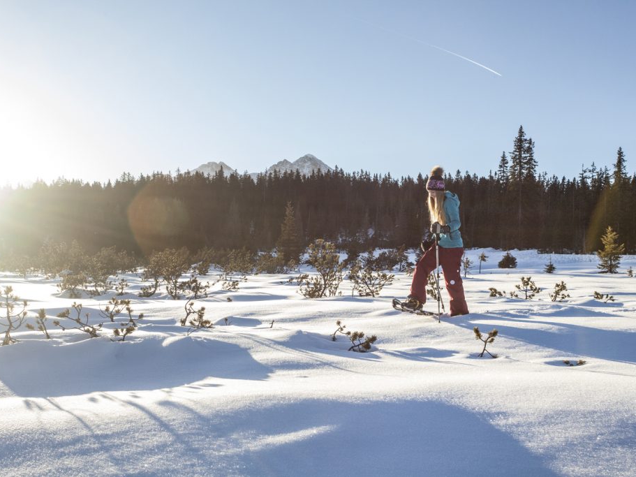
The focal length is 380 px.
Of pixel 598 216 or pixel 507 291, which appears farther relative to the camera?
pixel 598 216

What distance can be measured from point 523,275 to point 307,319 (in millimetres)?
11864

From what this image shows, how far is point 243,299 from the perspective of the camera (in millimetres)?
7177

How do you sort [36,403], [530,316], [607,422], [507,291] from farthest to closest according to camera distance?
1. [507,291]
2. [530,316]
3. [36,403]
4. [607,422]

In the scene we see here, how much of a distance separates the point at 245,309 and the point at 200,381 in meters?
2.83

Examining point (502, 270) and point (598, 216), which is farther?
point (598, 216)

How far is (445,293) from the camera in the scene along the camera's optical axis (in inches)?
287

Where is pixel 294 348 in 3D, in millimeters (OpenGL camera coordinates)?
(-169, -820, -2841)

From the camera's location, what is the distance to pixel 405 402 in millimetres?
1564

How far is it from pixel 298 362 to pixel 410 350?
0.99 metres

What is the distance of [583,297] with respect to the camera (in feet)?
20.3

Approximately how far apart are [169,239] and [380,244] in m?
28.8

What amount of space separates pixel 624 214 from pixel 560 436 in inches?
1850

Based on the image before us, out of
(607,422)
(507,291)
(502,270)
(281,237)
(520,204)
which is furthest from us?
(520,204)

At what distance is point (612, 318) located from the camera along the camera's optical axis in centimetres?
379

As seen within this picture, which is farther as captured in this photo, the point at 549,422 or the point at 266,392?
the point at 266,392

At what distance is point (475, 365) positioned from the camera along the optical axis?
2.43 m

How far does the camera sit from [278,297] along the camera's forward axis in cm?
729

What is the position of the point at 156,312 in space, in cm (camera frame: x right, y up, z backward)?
(-196, -90, -471)

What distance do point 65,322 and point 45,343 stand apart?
1757mm

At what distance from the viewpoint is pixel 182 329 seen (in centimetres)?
359

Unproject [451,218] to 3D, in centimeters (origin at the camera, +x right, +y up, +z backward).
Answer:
(167, 25, -474)

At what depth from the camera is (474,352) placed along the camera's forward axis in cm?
280
